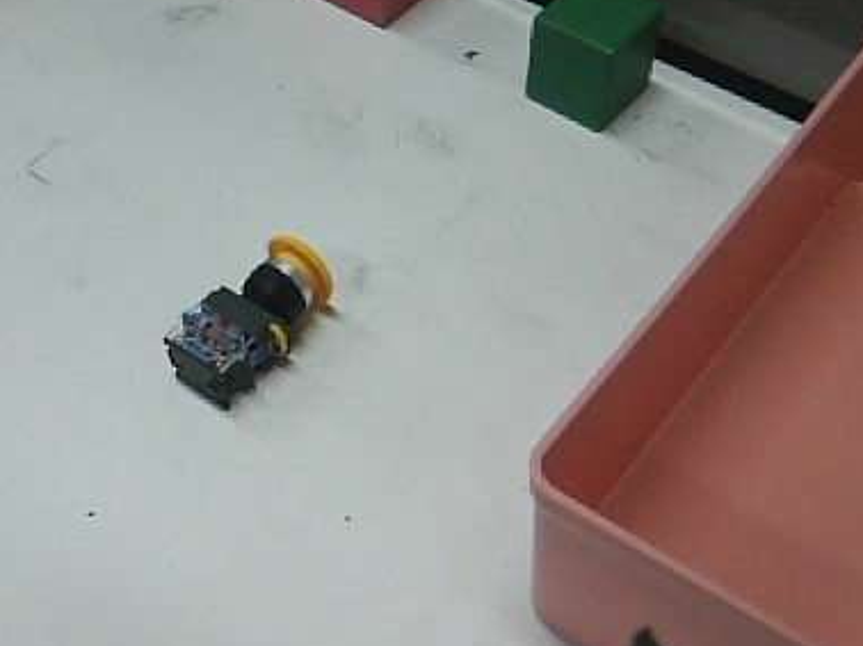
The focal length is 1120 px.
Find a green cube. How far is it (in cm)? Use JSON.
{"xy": [594, 42], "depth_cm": 54.9}
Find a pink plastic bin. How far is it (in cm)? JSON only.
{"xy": [823, 478], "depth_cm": 46.3}
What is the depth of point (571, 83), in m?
0.573
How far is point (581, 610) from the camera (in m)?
0.400
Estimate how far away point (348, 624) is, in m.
0.437
